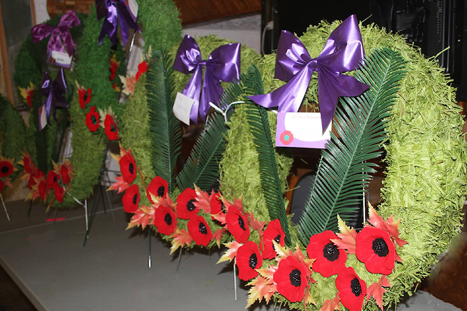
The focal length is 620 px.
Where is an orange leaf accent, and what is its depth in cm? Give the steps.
Pixel: (345, 237)
Opposite edges: (338, 215), (350, 253)
Span in the image = sqrt((350 - 338)^2 + (253 - 215)^2) = 40 px
Real span ≈ 6.4 cm
Distance from the camera = focal length * real span / span in the image = 620 * 6.4 / 40 = 99.2 cm
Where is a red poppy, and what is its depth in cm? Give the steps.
Pixel: (375, 250)
Opposite edges: (363, 228), (387, 274)
Span in the image = sqrt((387 - 363)^2 + (274 - 228)^2) = 52 px
Real span ≈ 8.1 cm
Distance from the camera = focal length * real span / span in the image = 620 * 8.1 / 52 = 96.6 cm
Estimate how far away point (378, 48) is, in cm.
101.3
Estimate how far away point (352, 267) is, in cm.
100.3
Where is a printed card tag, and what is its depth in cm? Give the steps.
Pixel: (301, 130)
Opposite edges: (277, 127), (330, 133)
Span in the image = sqrt((330 - 277)^2 + (133 - 127)^2) = 53 px
Real span ≈ 9.0 cm
Distance from the camera = focal length * real span / span in the image = 620 * 9.0 / 53 = 105.3 cm
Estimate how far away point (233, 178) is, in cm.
118.2
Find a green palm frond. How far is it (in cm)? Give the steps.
Pixel: (353, 146)
Opposite edges: (305, 243), (393, 51)
Span in the image = sqrt((393 - 305)^2 + (243 - 51)^2) = 211 px
Real span ≈ 34.9 cm
Distance from the camera = focal length * real span / span in the image = 620 * 34.9 / 211 = 102.5 cm
